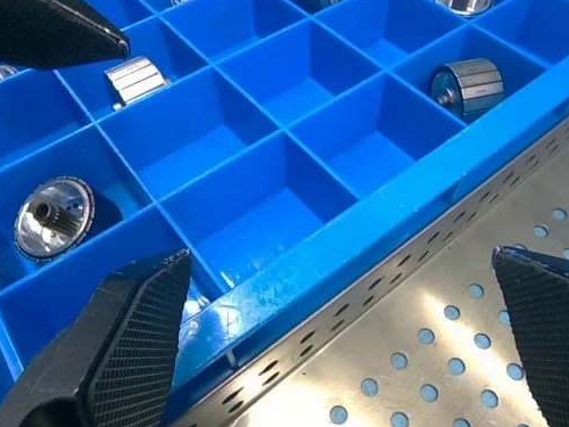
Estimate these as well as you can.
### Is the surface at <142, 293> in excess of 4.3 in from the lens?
Nope

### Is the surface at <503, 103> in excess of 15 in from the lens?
Nope

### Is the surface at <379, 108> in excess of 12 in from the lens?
Nope

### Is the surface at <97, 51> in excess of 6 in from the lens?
Nope

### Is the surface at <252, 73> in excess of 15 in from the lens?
Nope

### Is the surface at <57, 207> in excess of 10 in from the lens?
Nope

